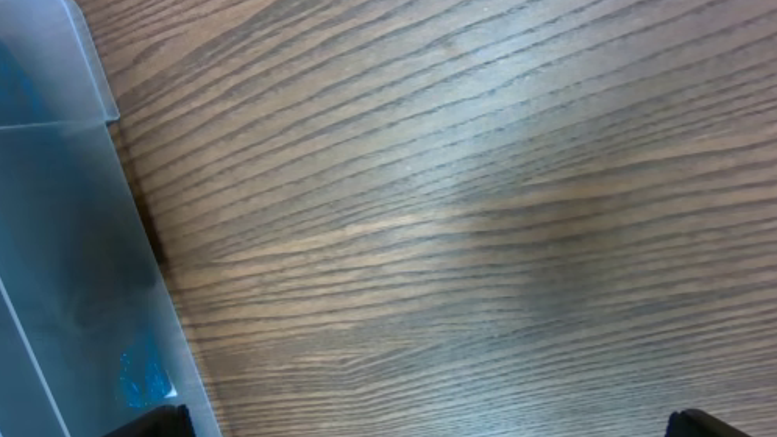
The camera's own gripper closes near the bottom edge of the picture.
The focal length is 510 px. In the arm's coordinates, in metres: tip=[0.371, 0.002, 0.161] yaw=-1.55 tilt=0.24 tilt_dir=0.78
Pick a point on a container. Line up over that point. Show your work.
Container: pixel (27, 284)
Spot straight below the gripper: (484, 235)
Offset right in the picture ≈ -0.199 m
Offset up in the picture ≈ -0.017 m
Picture right, in the arm's axes = (cos(yaw), sin(yaw)) = (cos(-1.55), sin(-1.55)) = (0.021, -1.000)
Picture up, in the arm's axes = (-sin(yaw), cos(yaw)) = (1.000, 0.021)
Move = offset right * picture right + offset up * picture up = -0.199 * (0.021, -1.000) + (-0.017) * (1.000, 0.021) = (-0.021, 0.199) m
New position = tip + move = (0.371, 0.002) + (-0.021, 0.199) = (0.350, 0.201) m
Length of the move = sqrt((-0.021)^2 + 0.199^2) = 0.200 m
Lined up before the move (within 0.02 m)? 0.200 >= 0.02, so no
